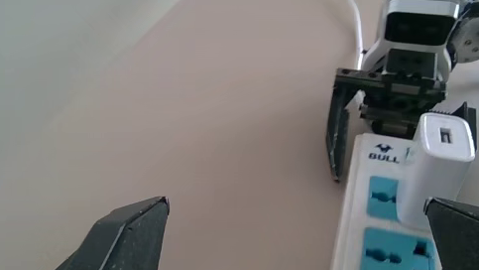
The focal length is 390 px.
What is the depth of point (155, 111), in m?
0.340
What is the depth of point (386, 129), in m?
0.304
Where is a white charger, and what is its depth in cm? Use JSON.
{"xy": [440, 155], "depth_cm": 17.3}
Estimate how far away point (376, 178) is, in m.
0.230
